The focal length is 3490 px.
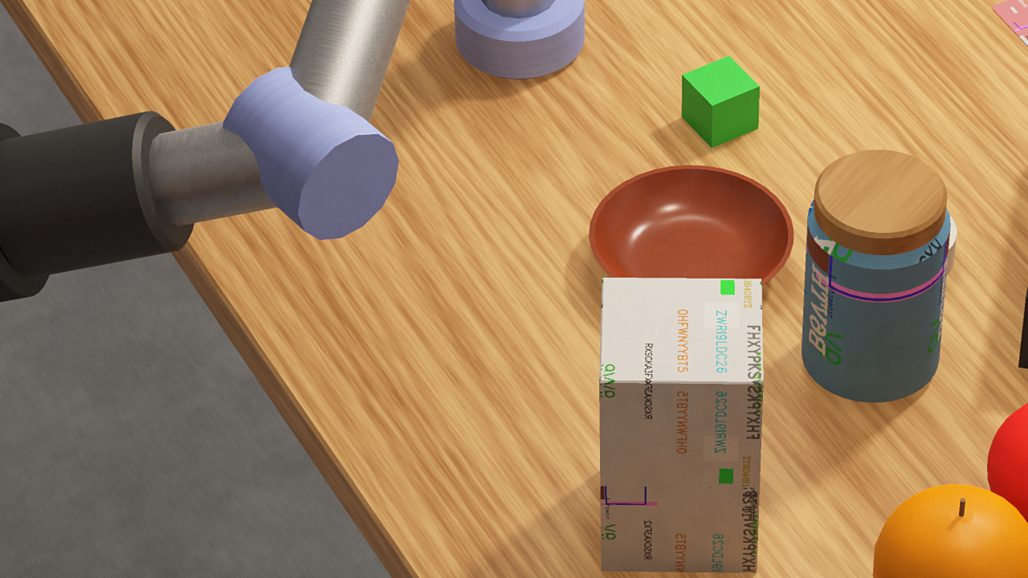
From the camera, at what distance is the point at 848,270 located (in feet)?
5.607

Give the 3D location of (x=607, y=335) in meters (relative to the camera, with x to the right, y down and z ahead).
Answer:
(0.044, 0.022, 1.627)

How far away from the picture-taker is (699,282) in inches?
65.00

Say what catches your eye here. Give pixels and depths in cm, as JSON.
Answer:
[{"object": "block", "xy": [720, 101], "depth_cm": 190.0}, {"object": "bowl", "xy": [691, 226], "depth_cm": 186.8}]

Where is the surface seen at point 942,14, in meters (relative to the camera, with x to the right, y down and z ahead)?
(0.245, -0.157, 1.997)

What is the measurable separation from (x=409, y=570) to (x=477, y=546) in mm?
36

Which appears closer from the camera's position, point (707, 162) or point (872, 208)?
point (872, 208)

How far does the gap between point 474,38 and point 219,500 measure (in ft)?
3.763

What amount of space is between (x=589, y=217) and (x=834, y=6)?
0.227 metres

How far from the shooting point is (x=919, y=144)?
1.917 m

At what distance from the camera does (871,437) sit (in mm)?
1757

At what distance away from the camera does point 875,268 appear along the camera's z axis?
170.3 cm

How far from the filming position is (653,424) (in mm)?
1624

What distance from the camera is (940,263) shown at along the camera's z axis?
172.1cm

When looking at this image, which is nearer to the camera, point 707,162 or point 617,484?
point 617,484

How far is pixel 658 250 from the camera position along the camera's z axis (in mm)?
1855

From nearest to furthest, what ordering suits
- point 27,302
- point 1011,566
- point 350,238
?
point 1011,566 < point 350,238 < point 27,302

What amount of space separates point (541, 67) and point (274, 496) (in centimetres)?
113.7
